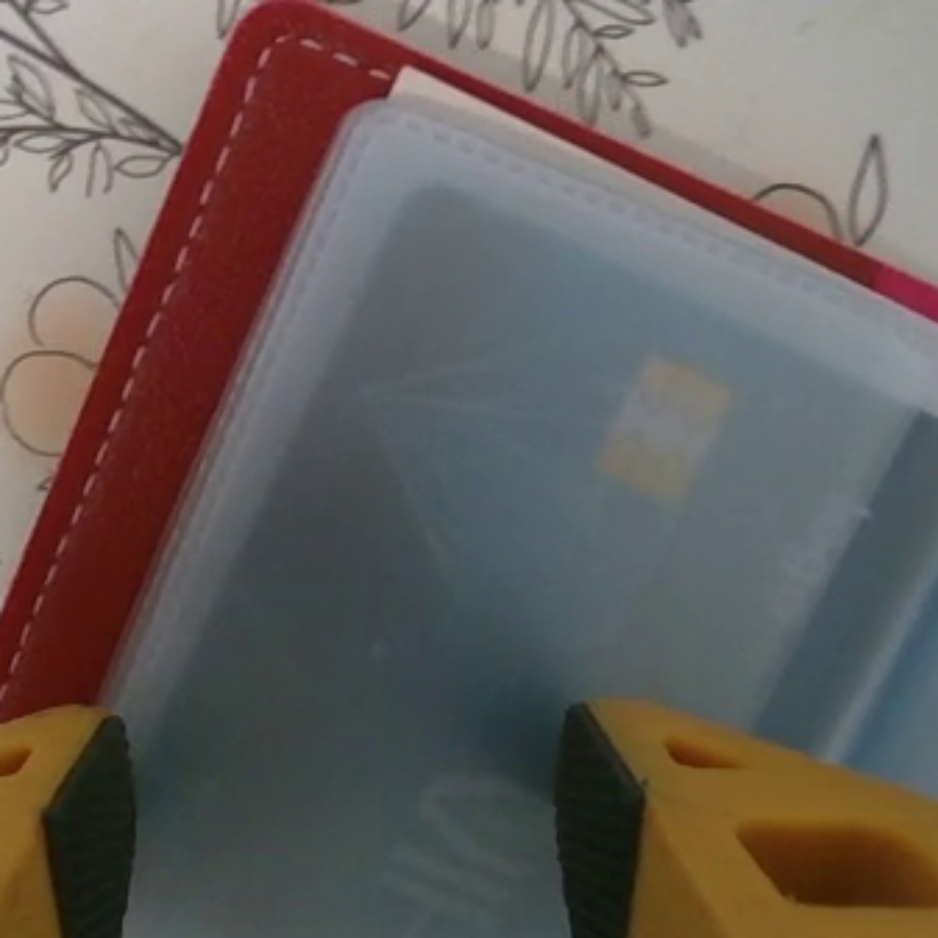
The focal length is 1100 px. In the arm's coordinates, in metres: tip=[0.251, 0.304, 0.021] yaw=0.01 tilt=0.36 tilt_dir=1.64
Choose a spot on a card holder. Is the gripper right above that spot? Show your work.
Card holder: at (140, 446)
Going straight down, the gripper lands at: (346, 756)
Gap right in the picture ≈ -0.018 m
Gap up in the picture ≈ 0.026 m
Picture right, in the arm's axes = (cos(yaw), sin(yaw)) = (cos(0.01), sin(0.01)) = (1.000, 0.010)
Picture up, in the arm's axes = (-sin(yaw), cos(yaw)) = (-0.010, 1.000)
Move = gap right * picture right + gap up * picture up = -0.018 * (1.000, 0.010) + 0.026 * (-0.010, 1.000) = (-0.018, 0.026) m
Goal = tip + move = (0.251, 0.304) + (-0.018, 0.026) = (0.233, 0.330) m
Length of the move = sqrt((-0.018)^2 + 0.026^2) = 0.032 m
Lined up (within 0.02 m)? 0.032 >= 0.02, so no
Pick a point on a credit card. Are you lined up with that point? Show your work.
Credit card: at (616, 502)
Going straight down, the gripper lands at: (346, 756)
Gap right in the picture ≈ 0.022 m
Gap up in the picture ≈ 0.023 m
Picture right, in the arm's axes = (cos(yaw), sin(yaw)) = (cos(0.01), sin(0.01)) = (1.000, 0.010)
Picture up, in the arm's axes = (-sin(yaw), cos(yaw)) = (-0.010, 1.000)
Move = gap right * picture right + gap up * picture up = 0.022 * (1.000, 0.010) + 0.023 * (-0.010, 1.000) = (0.022, 0.023) m
Goal = tip + move = (0.251, 0.304) + (0.022, 0.023) = (0.273, 0.327) m
Length of the move = sqrt(0.022^2 + 0.023^2) = 0.032 m
Lined up (within 0.02 m)? 0.032 >= 0.02, so no
